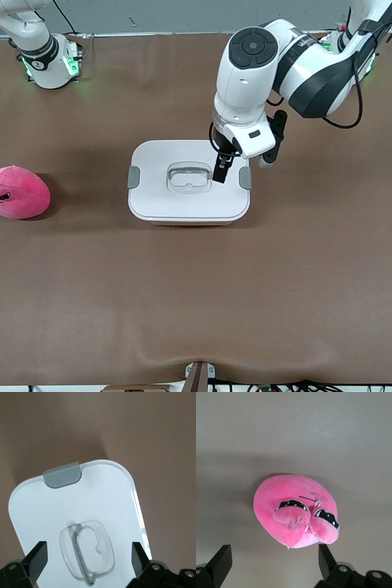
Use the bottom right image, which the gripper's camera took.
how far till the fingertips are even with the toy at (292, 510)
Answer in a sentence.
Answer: The axial distance from the jaws to the toy at (292, 510) is 73 mm.
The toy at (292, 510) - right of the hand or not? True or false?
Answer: True.
